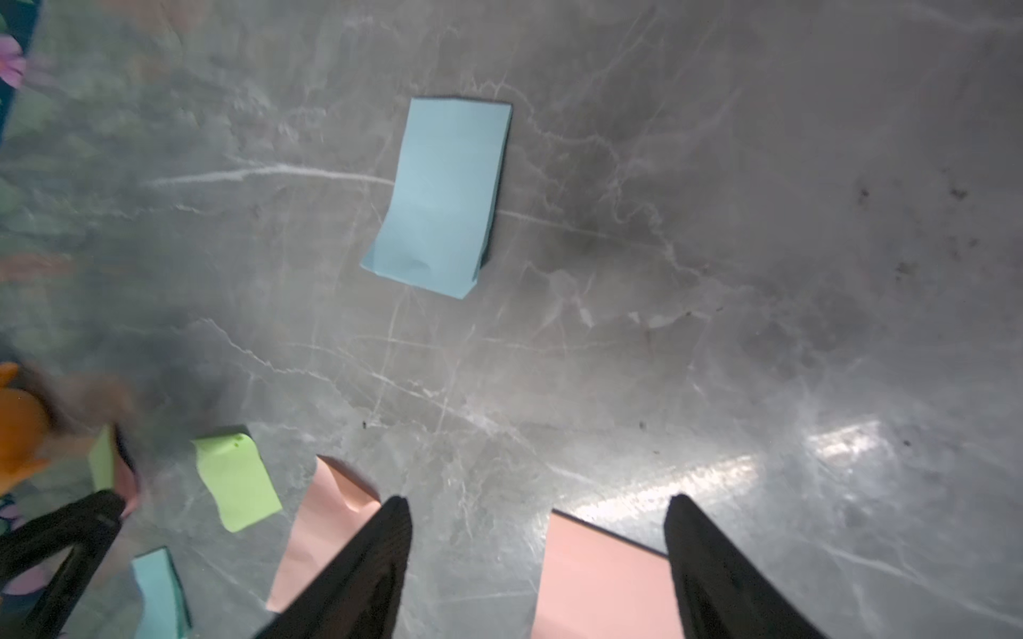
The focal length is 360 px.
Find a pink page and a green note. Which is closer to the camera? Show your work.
Pink page: at (605, 582), depth ≈ 15.7 cm
Green note: at (232, 471), depth ≈ 26.4 cm
Comparison: 15.7 < 26.4
Closer to the camera: pink page
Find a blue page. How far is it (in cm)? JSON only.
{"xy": [428, 247], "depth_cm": 15.7}
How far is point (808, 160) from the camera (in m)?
0.11
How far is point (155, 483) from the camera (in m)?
0.32
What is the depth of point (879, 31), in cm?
10.2
